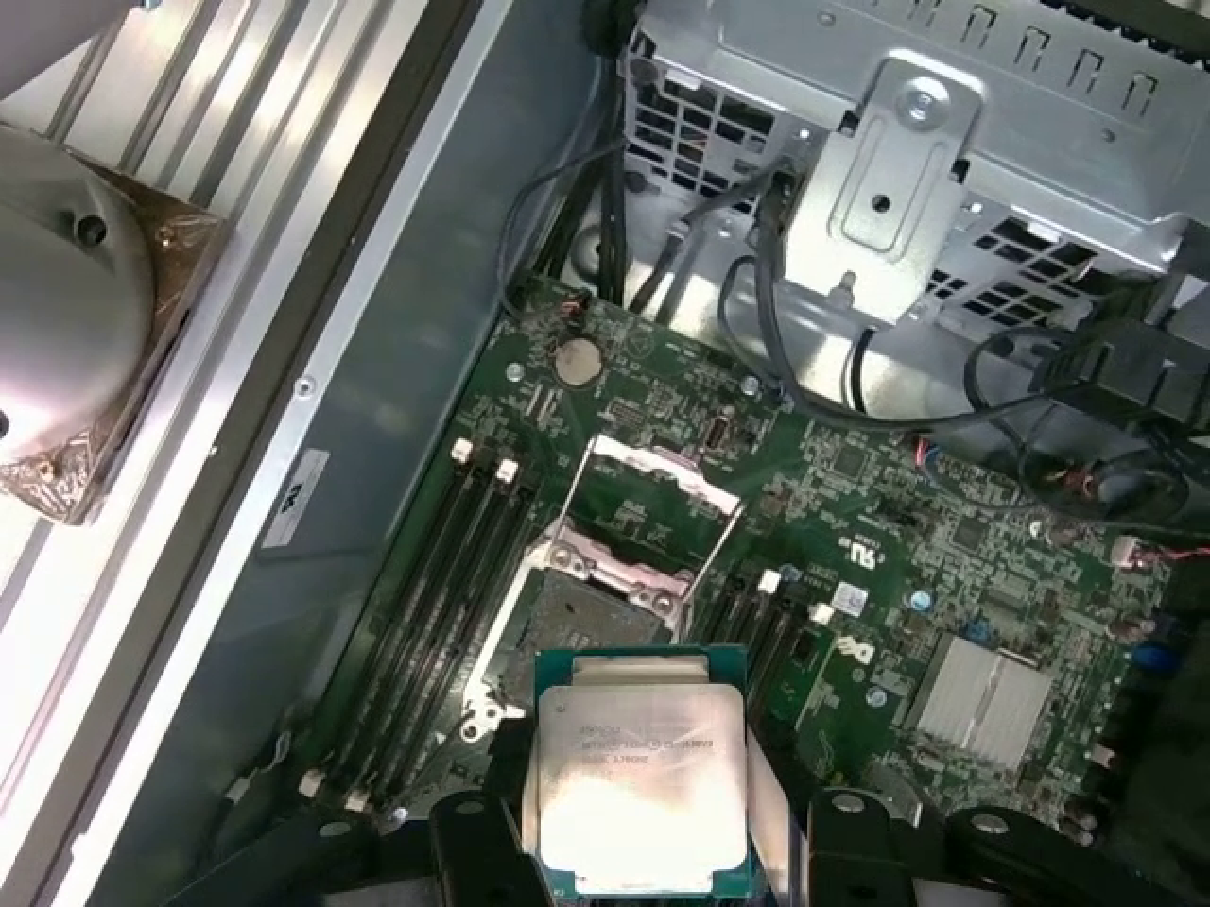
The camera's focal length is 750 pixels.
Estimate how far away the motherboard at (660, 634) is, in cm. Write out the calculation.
Real span: about 30.2 cm
Endpoints: (404, 521), (1069, 816)
Apparent span = sqrt((1069 - 404)^2 + (816 - 521)^2) = 727 px
Depth = focal length * real span / apparent span = 750 * 30.2 / 727 = 31.2 cm
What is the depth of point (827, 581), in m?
0.315
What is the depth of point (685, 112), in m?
0.276
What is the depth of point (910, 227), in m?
0.242
